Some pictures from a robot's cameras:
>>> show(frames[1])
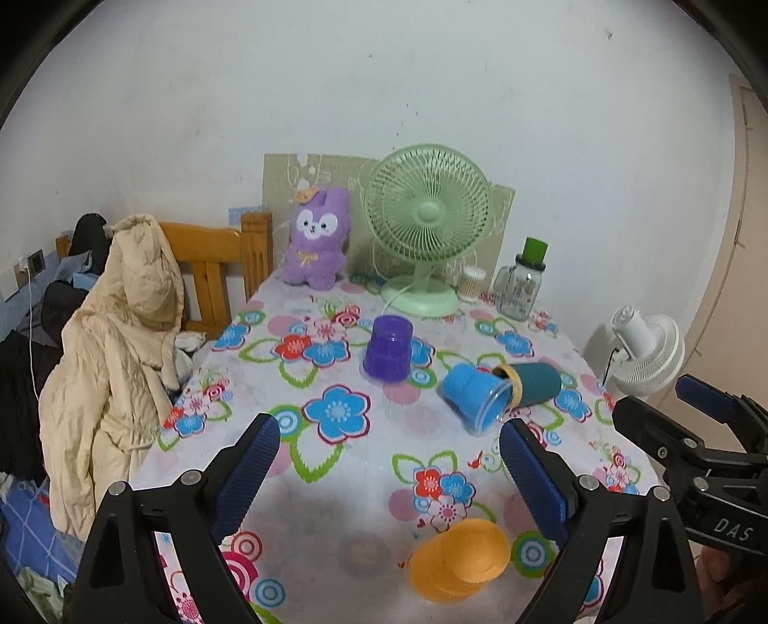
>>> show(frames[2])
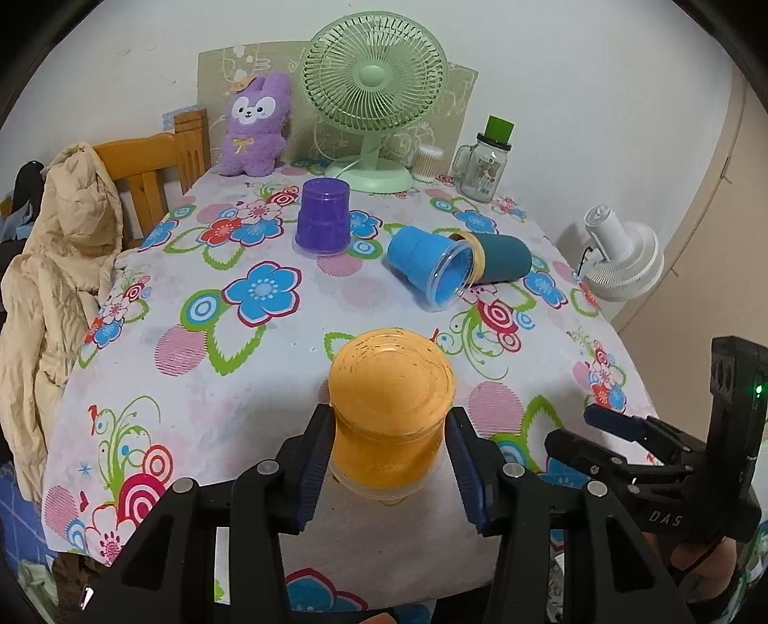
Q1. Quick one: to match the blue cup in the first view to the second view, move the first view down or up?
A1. Up.

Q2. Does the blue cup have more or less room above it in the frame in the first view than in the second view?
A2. More.

